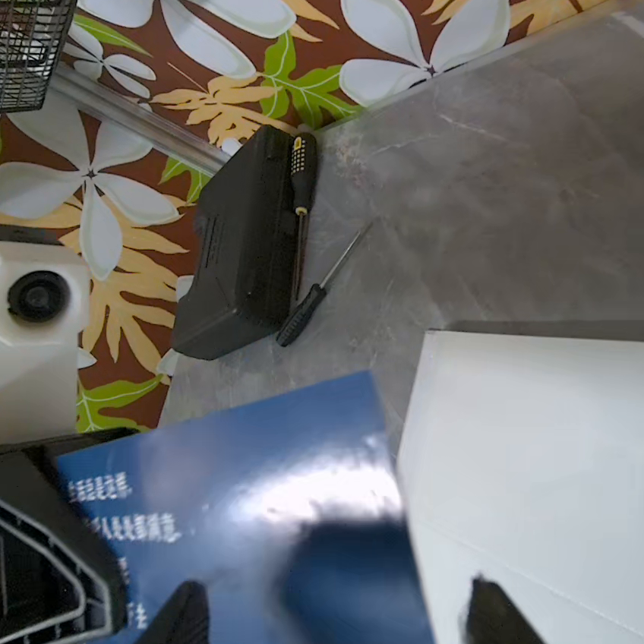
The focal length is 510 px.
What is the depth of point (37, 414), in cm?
20.5
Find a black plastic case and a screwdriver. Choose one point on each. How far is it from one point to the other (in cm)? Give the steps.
Black plastic case: pixel (237, 302), depth ≈ 52.1 cm
Screwdriver: pixel (313, 298), depth ≈ 50.5 cm
Offset in the image plane ≈ 7.8 cm
Depth offset = 52.1 - 50.5 = 1.6 cm
Total distance = √(offset in the image plane² + depth offset²) = √(7.8² + 1.6²) = 8.0 cm
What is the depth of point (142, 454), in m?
0.135
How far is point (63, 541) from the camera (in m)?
0.151
